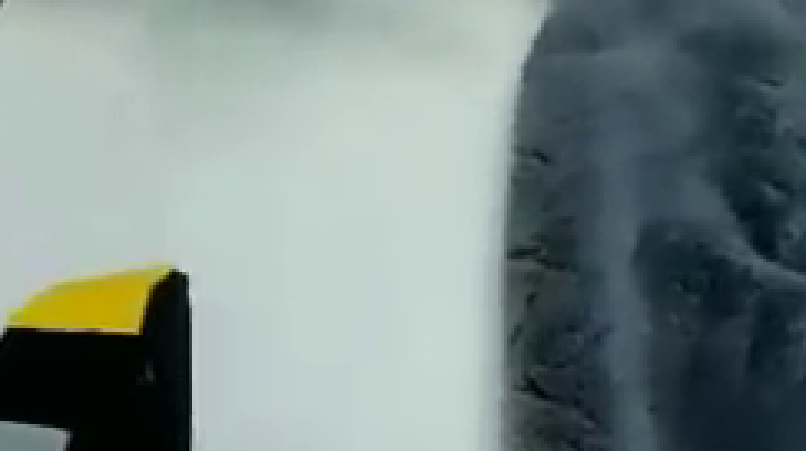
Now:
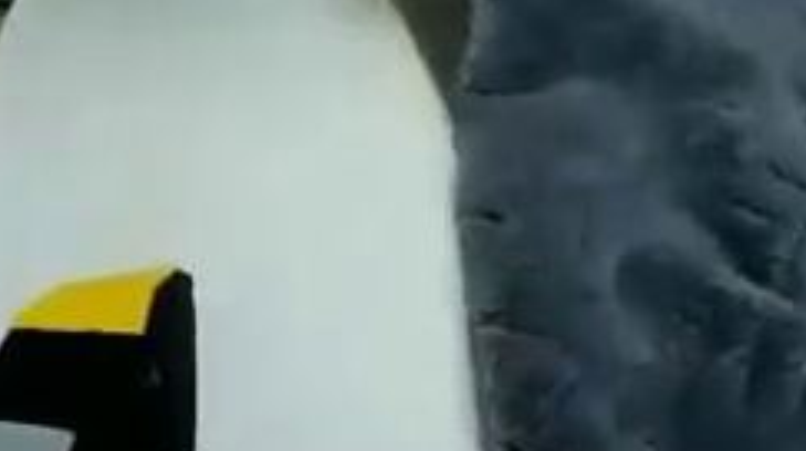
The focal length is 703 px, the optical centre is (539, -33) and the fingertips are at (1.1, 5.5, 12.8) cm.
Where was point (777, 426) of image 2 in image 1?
[782, 397]
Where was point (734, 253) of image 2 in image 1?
[749, 226]
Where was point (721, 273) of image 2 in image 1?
[731, 244]
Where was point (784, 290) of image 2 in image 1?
[790, 262]
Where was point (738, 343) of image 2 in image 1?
[738, 311]
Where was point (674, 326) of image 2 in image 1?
[675, 296]
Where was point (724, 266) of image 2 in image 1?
[737, 238]
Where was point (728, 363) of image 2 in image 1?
[730, 332]
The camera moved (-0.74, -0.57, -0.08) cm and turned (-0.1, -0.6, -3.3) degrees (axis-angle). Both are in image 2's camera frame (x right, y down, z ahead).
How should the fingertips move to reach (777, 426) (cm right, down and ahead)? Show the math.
In image 1: (782, 397)
Lens distortion: too large to triangulate
Estimated depth ~ 14.2 cm
Right of the camera ~ 6.0 cm
Down from the camera ~ 11.6 cm
Offset = (right, down, depth) - fingertips = (6.0, 11.6, 14.2) - (1.1, 5.5, 12.8) = (4.9, 6.1, 1.4) cm
Is that point where the fingertips would close? no
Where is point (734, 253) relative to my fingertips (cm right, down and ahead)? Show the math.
In image 1: (749, 226)
Lens distortion: too large to triangulate
Estimated depth ~ 19.5 cm
Right of the camera ~ 5.9 cm
Down from the camera ~ 8.7 cm
Offset = (right, down, depth) - fingertips = (5.9, 8.7, 19.5) - (1.1, 5.5, 12.8) = (4.8, 3.2, 6.7) cm
Is that point where the fingertips would close? no
